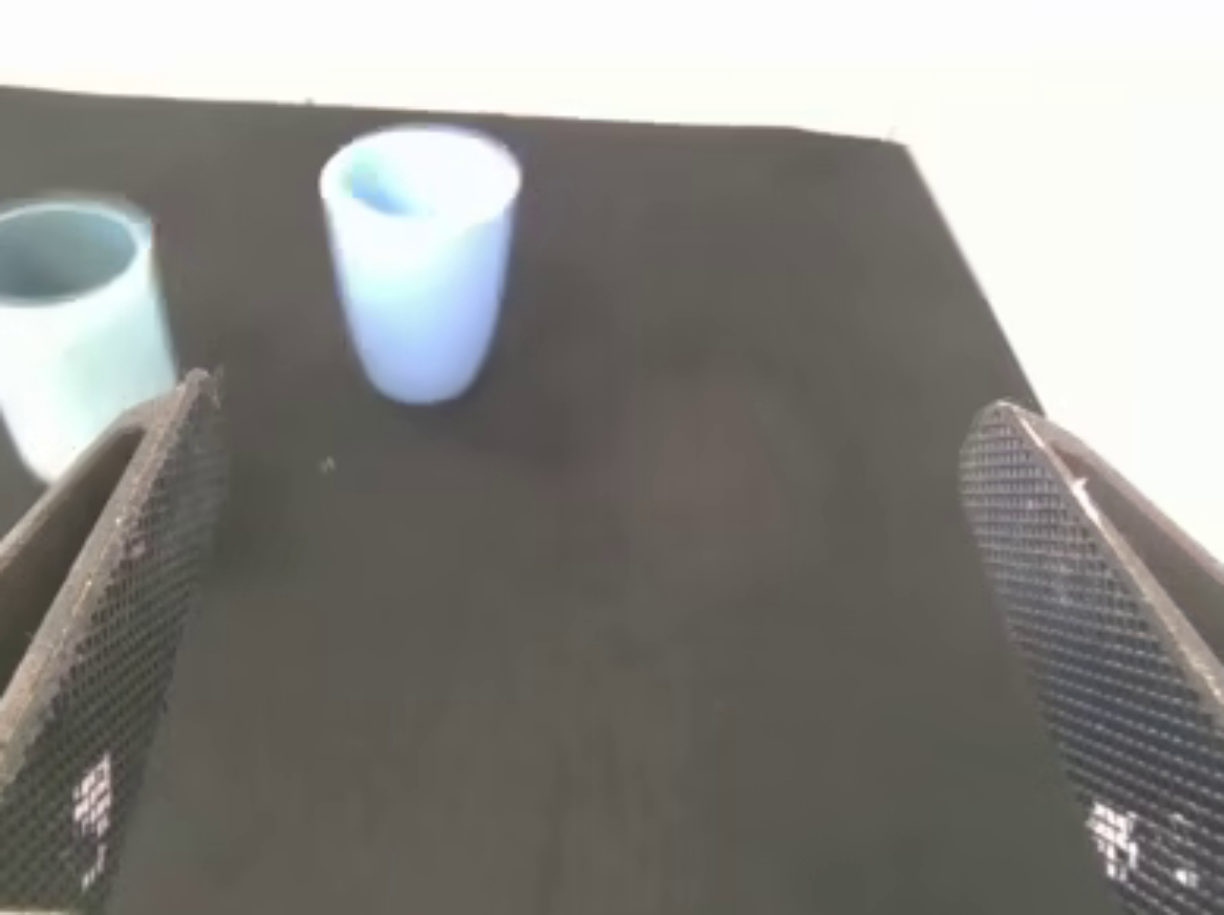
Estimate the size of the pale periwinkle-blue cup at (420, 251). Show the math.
Actual size ≈ 12.2 cm
Edge pixels: (420, 127), (420, 404)
Apparent size = 404 - 127 = 277 px
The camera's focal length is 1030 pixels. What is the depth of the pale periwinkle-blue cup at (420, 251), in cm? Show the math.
Depth = focal length × actual size / apparent size = 1030 × 12.2 / 277 = 45.4 cm
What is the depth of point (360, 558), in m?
0.404
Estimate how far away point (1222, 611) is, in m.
0.094
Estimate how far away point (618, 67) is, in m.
0.675
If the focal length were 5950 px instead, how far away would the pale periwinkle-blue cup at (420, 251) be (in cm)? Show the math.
Depth = focal length × actual size / apparent size = 5950 × 12.2 / 277 = 262.1 cm
